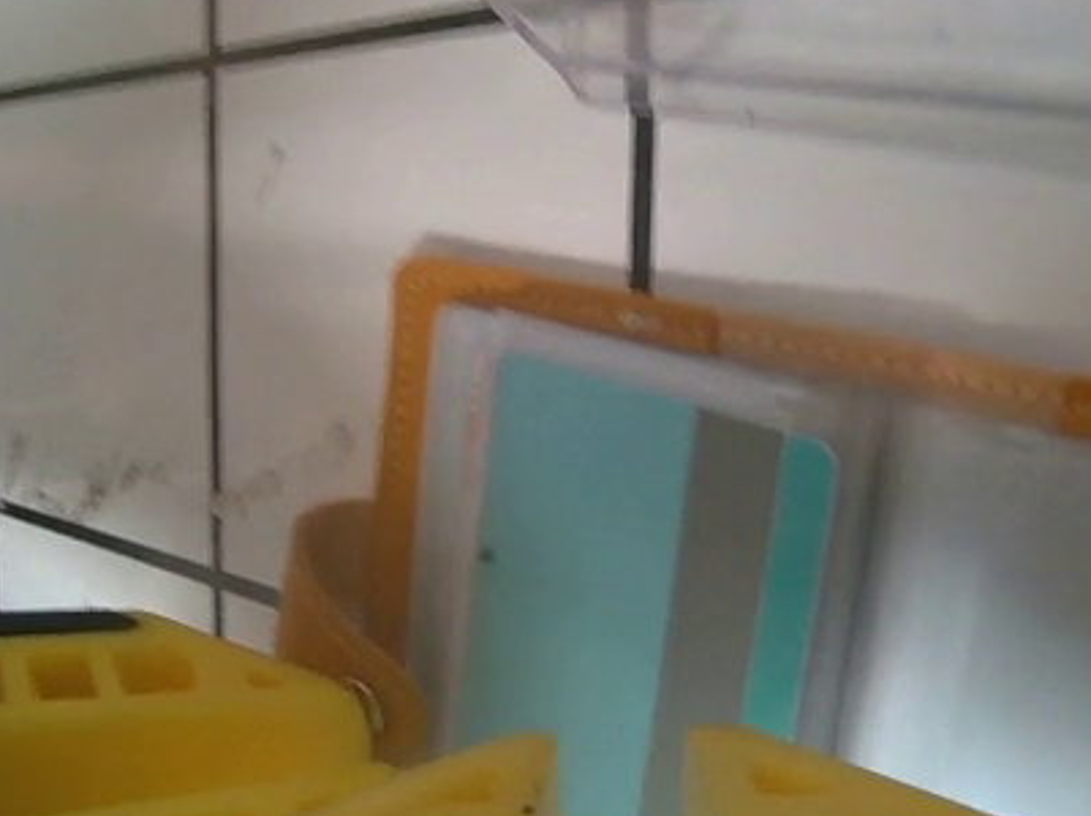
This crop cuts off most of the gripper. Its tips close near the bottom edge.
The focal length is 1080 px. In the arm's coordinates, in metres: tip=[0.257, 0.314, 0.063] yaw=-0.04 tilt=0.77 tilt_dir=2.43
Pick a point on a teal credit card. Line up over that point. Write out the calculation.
Teal credit card: at (651, 545)
Where the gripper would land: (816, 683)
Error right in the image ≈ -0.022 m
Error up in the image ≈ 0.014 m
Image right, in the arm's axes = (cos(yaw), sin(yaw)) = (cos(-0.04), sin(-0.04)) = (0.999, -0.040)
Image up, in the arm's axes = (-sin(yaw), cos(yaw)) = (0.040, 0.999)
Move = error right · image right + error up · image up = -0.022 · (0.999, -0.040) + 0.014 · (0.040, 0.999) = (-0.021, 0.015) m
Goal = tip + move = (0.257, 0.314) + (-0.021, 0.015) = (0.236, 0.329) m
Length of the move = √((-0.021)² + 0.015²) = 0.026 m
Lined up before moving (within 0.02 m)? 0.026 ≥ 0.02, so no
